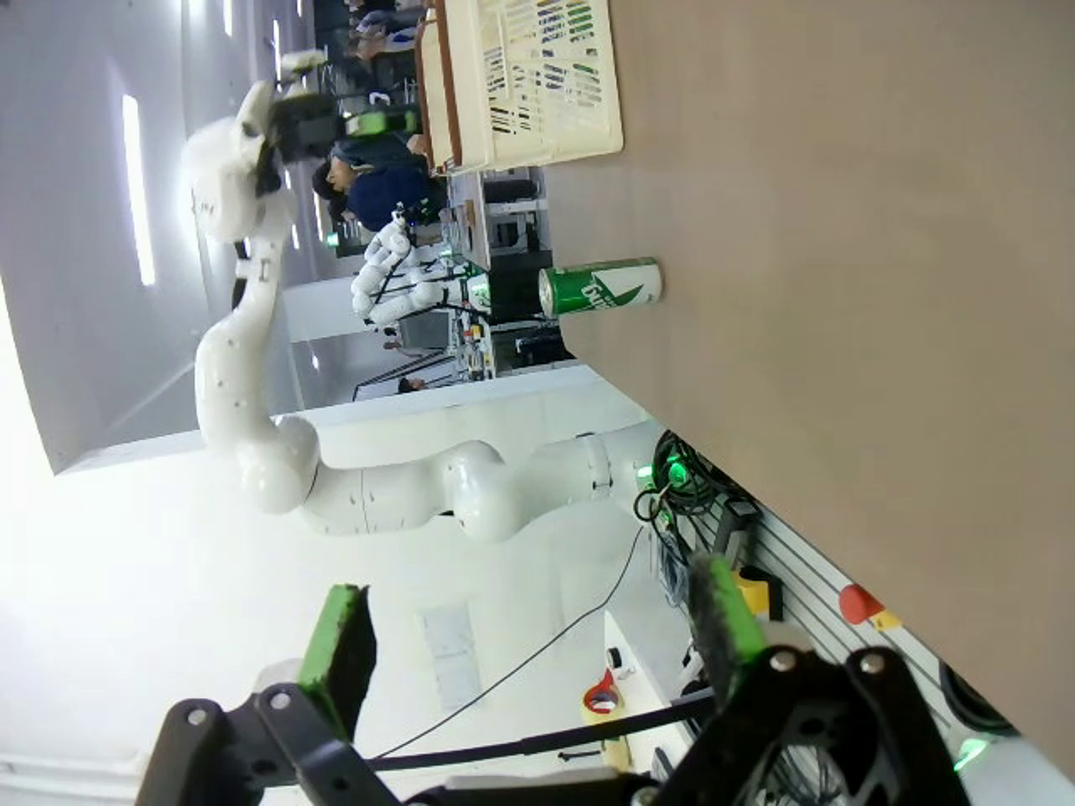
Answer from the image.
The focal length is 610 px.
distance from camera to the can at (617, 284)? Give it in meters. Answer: 0.642
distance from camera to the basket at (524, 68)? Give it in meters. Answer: 0.615
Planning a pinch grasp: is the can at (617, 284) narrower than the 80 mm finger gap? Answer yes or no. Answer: yes
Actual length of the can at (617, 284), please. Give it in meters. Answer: 0.137
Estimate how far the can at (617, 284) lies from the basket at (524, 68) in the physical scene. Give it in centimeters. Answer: 27.6
